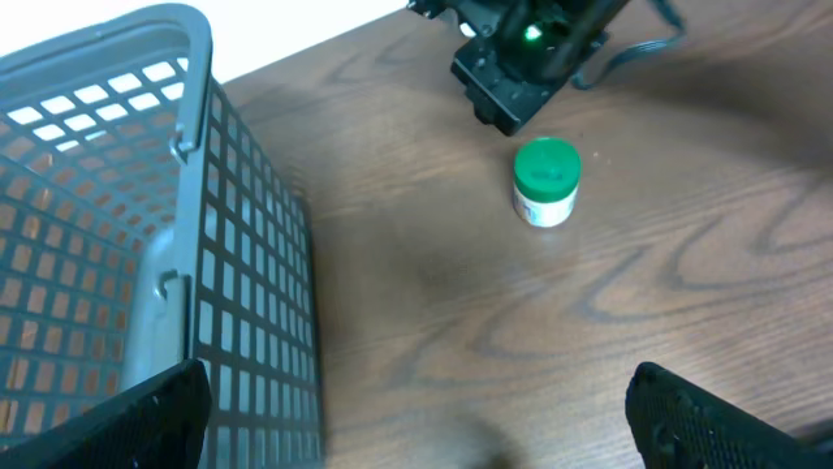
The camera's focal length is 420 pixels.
For the fingers to line up with the grey basket located at (195, 203), the hand should shift 13.5 cm to the left.
Measured at the fingertips, my distance to the small container located at (548, 160) is 36.6 cm.
